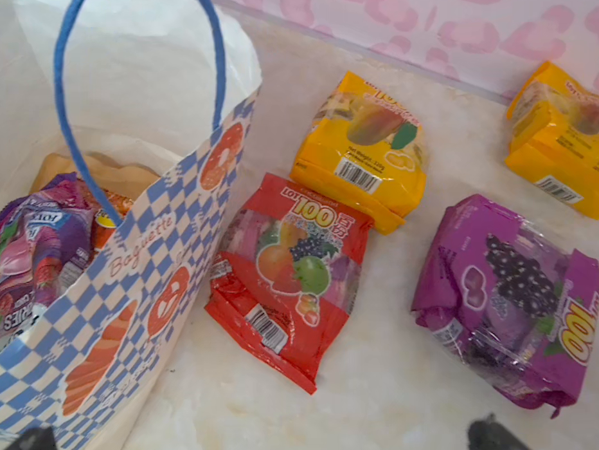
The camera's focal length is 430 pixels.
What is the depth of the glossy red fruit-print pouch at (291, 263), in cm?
41.2
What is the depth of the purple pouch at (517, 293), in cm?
40.4
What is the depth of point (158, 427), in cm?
39.9
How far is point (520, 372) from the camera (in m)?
0.37
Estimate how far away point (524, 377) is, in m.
0.37
